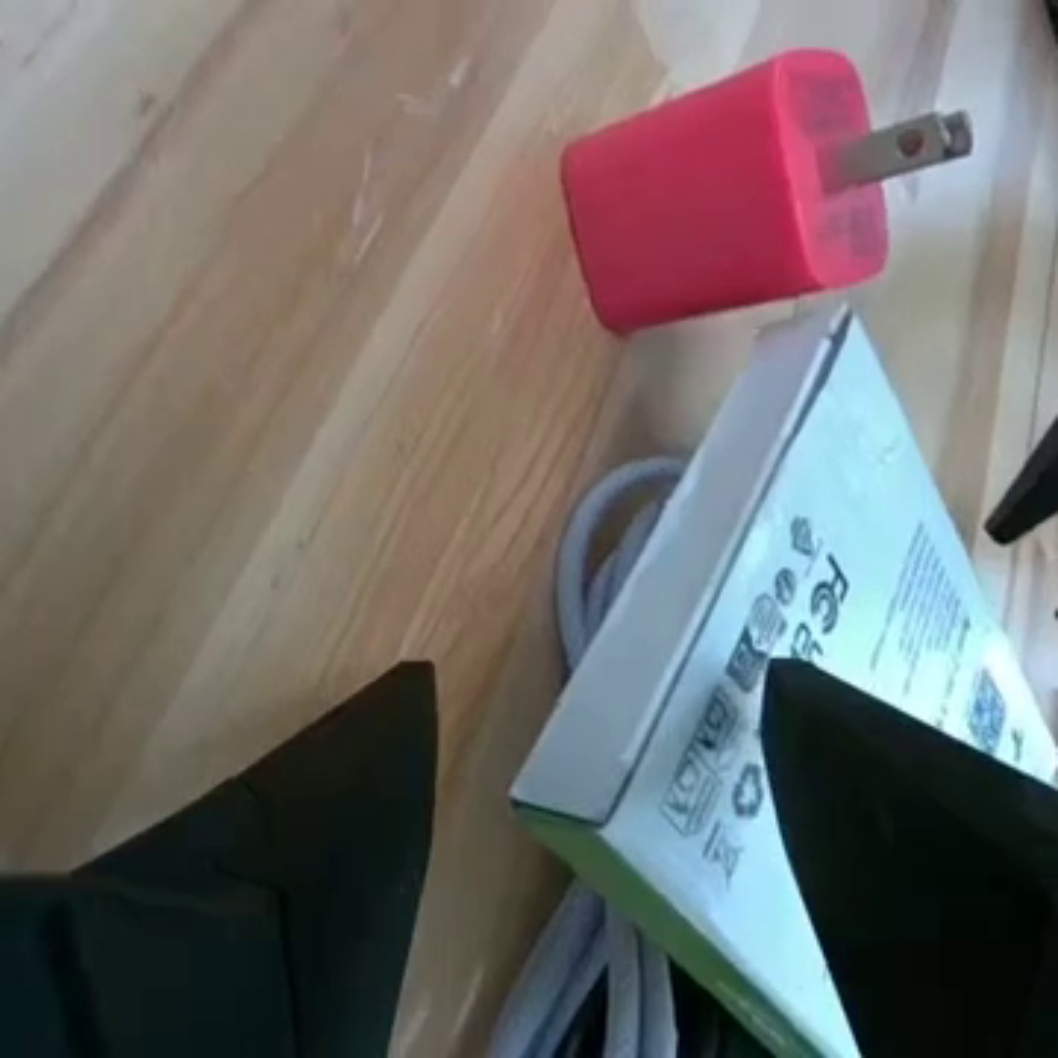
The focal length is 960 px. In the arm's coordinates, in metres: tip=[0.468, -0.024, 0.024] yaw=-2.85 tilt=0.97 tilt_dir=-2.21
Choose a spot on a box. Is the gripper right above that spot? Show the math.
Box: pixel (800, 562)
Going straight down, the gripper lands at: (611, 704)
Offset right in the image ≈ 0.024 m
Offset up in the image ≈ 0.018 m
Image right, in the arm's axes = (cos(yaw), sin(yaw)) = (cos(-2.85), sin(-2.85)) = (-0.958, -0.287)
Image up, in the arm's axes = (-sin(yaw), cos(yaw)) = (0.287, -0.958)
Move = offset right × image right + offset up × image up = 0.024 × (-0.958, -0.287) + 0.018 × (0.287, -0.958) = (-0.018, -0.024) m
Goal = tip + move = (0.468, -0.024) + (-0.018, -0.024) = (0.450, -0.048) m
Length of the move = √((-0.018)² + (-0.024)²) = 0.030 m
Lined up (within 0.02 m)? 0.030 ≥ 0.02, so no
